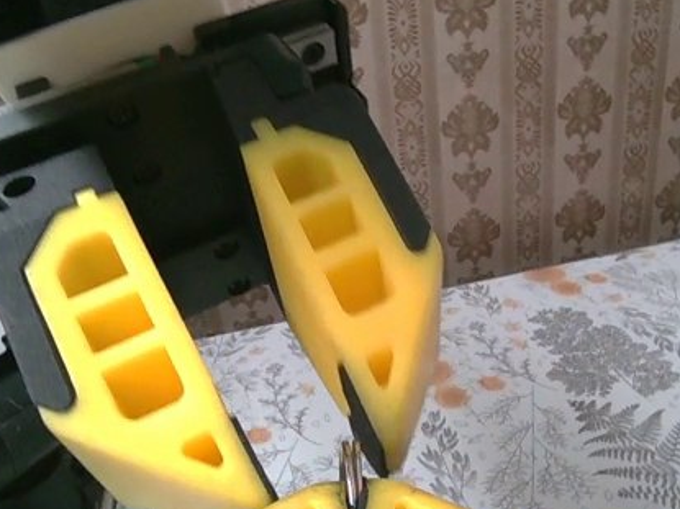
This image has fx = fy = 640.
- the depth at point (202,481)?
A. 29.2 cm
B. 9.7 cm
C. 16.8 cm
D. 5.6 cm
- B
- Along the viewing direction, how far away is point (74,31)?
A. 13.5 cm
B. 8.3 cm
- A
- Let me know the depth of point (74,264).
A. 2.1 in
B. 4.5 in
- B
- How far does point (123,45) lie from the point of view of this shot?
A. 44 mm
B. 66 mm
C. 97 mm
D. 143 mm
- D
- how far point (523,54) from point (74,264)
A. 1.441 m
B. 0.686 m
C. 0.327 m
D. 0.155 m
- B
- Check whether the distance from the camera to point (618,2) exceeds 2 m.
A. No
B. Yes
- A
